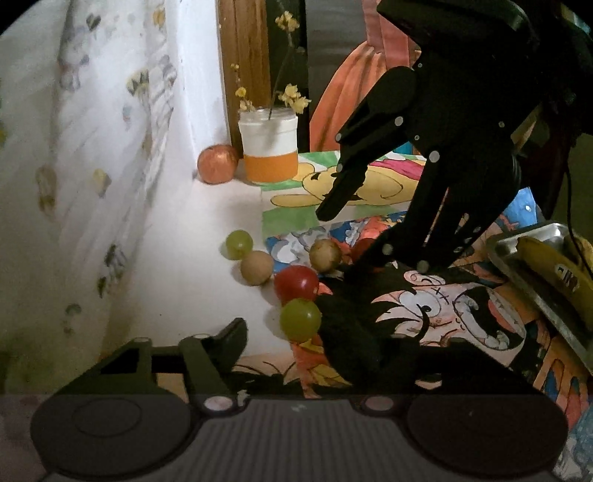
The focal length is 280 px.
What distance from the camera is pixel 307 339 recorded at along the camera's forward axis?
164 millimetres

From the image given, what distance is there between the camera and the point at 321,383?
0.473 ft

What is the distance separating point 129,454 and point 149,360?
45 mm

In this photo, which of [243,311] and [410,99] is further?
[243,311]

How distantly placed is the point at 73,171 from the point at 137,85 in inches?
3.53

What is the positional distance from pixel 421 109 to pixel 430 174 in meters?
0.045

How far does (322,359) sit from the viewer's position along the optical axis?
158 mm

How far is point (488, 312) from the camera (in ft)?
0.579

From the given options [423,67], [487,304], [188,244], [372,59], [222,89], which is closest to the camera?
[423,67]

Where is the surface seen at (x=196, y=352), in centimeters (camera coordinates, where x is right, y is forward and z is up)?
(-3.7, 9.0, -3.4)

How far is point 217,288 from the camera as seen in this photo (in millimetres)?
212

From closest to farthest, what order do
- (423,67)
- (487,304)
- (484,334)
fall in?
(423,67) < (484,334) < (487,304)

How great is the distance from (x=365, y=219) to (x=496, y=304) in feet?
0.493

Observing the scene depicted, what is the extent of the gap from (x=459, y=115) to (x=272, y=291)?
174 mm

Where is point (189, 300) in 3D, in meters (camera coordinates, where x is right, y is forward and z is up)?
(-0.085, 0.200, -0.034)

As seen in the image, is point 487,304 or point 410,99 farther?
point 487,304

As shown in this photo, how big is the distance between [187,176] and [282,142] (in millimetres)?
150

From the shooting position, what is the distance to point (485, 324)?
0.549 feet

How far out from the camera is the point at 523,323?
161mm

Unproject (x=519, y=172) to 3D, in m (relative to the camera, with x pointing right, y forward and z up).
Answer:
(0.104, 0.094, 0.040)

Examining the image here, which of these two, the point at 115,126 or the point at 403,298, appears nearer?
the point at 115,126

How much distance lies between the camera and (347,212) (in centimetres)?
30.1

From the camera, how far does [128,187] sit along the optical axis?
15.7cm
